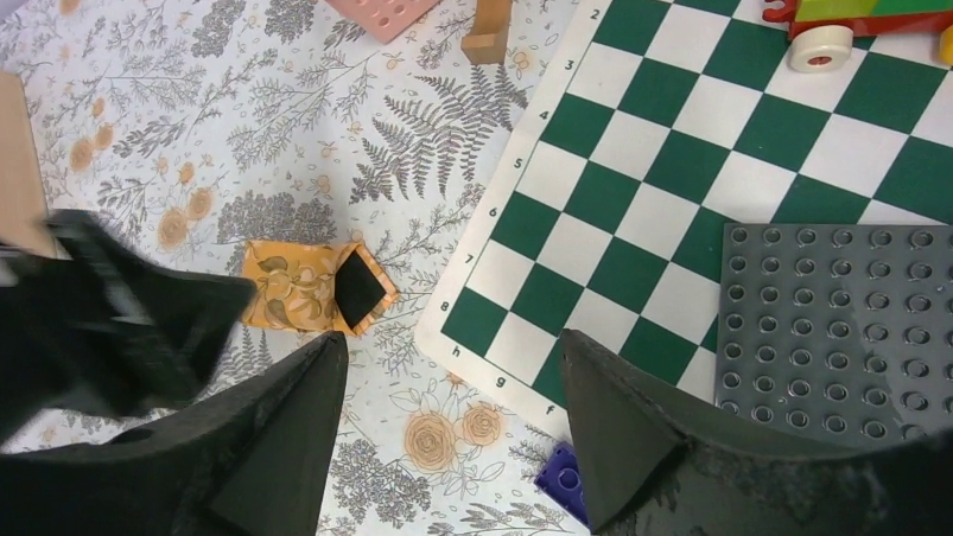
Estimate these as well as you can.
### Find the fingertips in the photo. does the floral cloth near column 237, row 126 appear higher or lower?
The floral cloth near column 237, row 126 is higher in the photo.

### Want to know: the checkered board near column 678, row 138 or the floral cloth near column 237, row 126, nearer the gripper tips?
The checkered board is closer.

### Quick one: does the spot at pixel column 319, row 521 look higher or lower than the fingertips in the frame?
In the frame, the spot at pixel column 319, row 521 appears lower than the fingertips.

